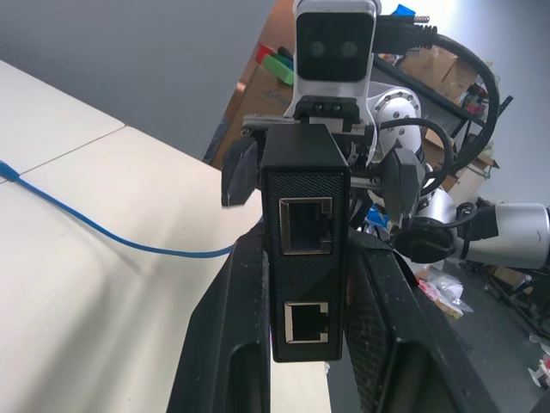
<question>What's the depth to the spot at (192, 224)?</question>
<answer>Along the camera's viewing axis, the spot at (192, 224) is 18 inches out.</answer>
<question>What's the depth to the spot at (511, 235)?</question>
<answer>Along the camera's viewing axis, the spot at (511, 235) is 13 inches out.</answer>
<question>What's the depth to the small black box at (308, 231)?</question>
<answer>Along the camera's viewing axis, the small black box at (308, 231) is 3 inches out.</answer>
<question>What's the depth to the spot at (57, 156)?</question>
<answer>Along the camera's viewing axis, the spot at (57, 156) is 17 inches out.</answer>
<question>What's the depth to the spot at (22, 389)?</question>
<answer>Along the camera's viewing axis, the spot at (22, 389) is 8 inches out.</answer>
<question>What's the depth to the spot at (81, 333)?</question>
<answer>Along the camera's viewing axis, the spot at (81, 333) is 10 inches out.</answer>
